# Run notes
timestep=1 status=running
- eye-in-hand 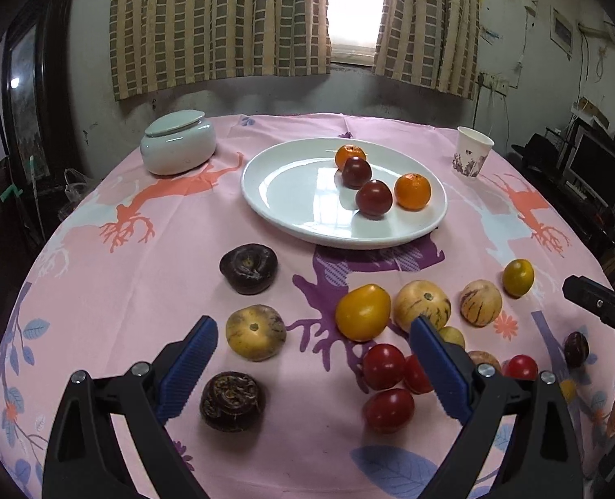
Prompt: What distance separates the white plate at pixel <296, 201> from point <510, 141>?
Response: 141.8cm

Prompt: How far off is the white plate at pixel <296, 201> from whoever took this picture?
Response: 29.4cm

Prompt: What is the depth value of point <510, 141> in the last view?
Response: 94.9cm

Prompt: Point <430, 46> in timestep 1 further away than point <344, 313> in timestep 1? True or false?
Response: true

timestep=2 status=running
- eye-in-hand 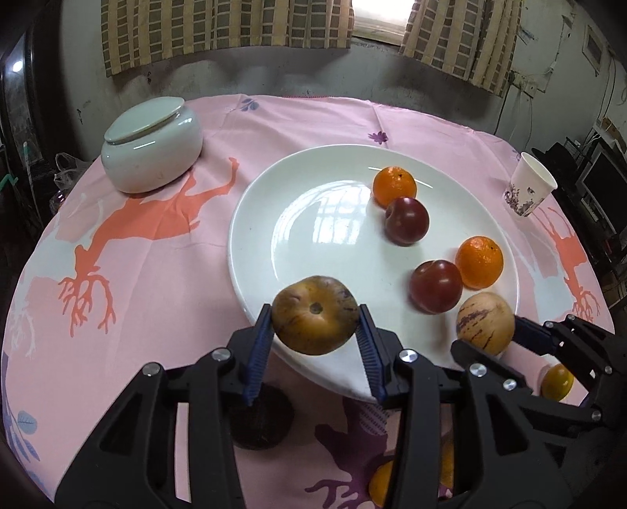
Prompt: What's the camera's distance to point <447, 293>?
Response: 14.6cm

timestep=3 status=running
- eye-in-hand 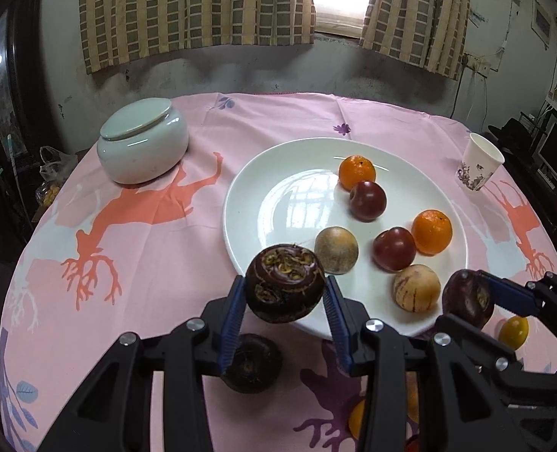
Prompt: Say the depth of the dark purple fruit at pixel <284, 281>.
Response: 10.7cm

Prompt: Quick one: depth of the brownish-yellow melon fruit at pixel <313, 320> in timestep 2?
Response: 9.9cm

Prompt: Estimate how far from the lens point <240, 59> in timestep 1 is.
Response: 69.1cm

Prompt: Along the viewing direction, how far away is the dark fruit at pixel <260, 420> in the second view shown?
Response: 10.6cm

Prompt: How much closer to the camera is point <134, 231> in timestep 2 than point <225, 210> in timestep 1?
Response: 8.9cm

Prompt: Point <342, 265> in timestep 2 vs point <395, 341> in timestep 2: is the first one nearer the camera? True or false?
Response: false

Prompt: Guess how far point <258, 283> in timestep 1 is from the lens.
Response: 20.0cm

